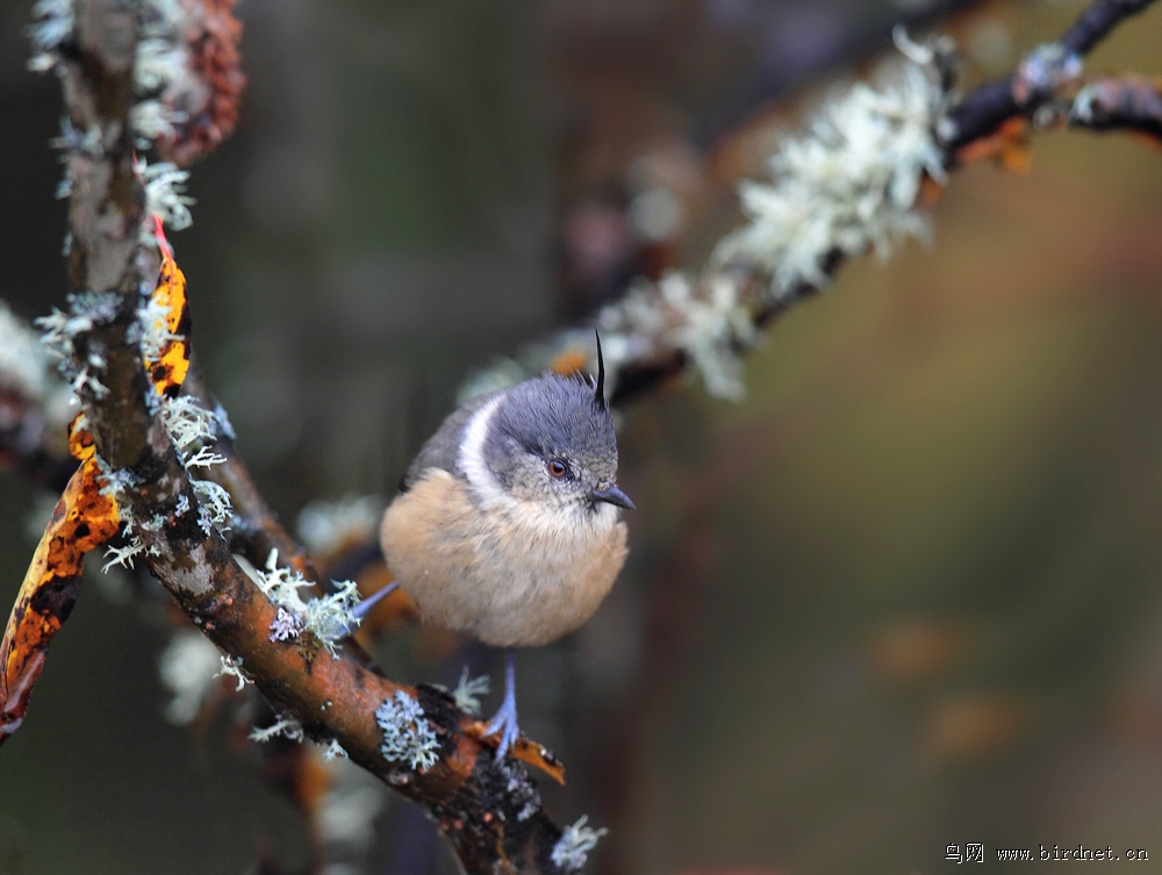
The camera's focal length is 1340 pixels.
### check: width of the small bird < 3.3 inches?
Yes

